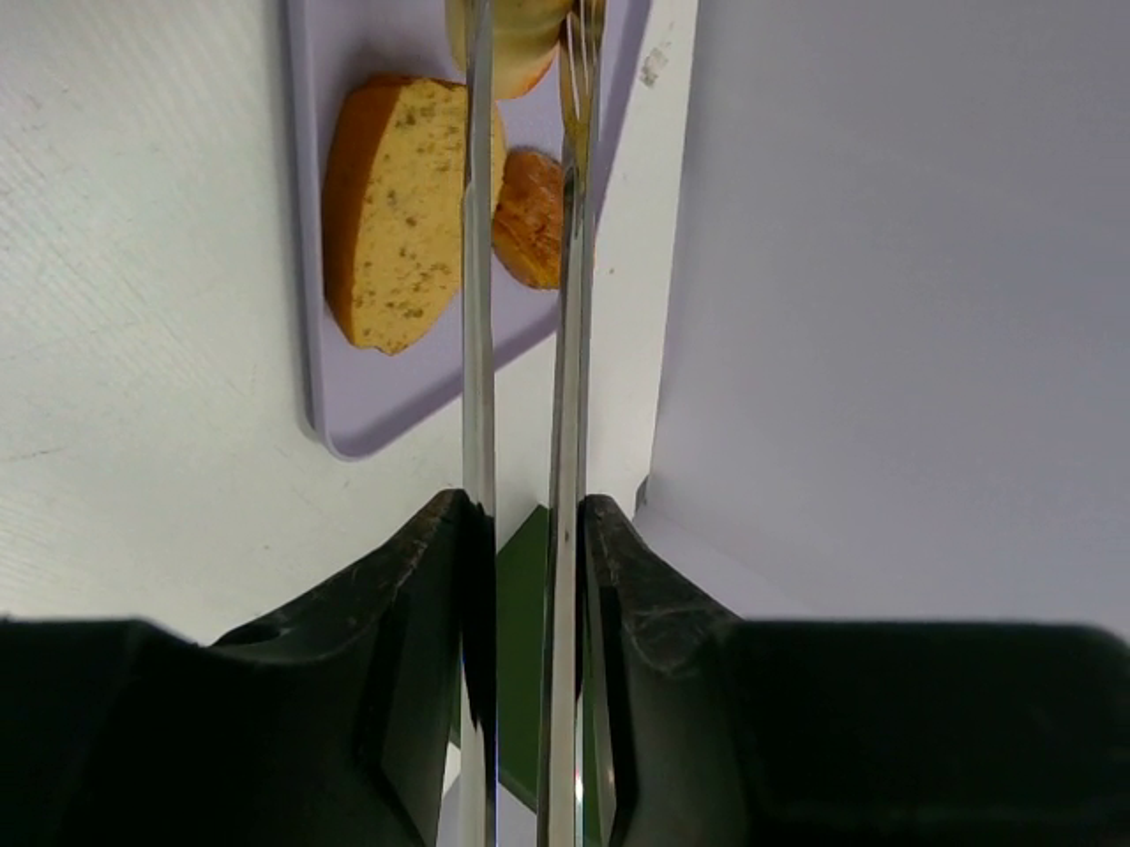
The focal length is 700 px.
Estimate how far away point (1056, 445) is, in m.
0.55
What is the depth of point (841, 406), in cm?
67.3
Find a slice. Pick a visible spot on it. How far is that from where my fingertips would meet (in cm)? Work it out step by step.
Where the fingertips would meet: at (526, 508), depth: about 14.9 cm
Slice: at (394, 168), depth: about 24.2 cm
Ahead = object depth - fingertip depth = 24.2 - 14.9 = 9.3 cm
Right of the fingertips: about -5.0 cm
Down from the fingertips: about -10.9 cm
Total distance = sqrt(ahead^2 + right^2 + down^2) = sqrt(9.3^2 + (-5.0)^2 + (-10.9)^2) = 15.2 cm
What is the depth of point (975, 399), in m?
0.56
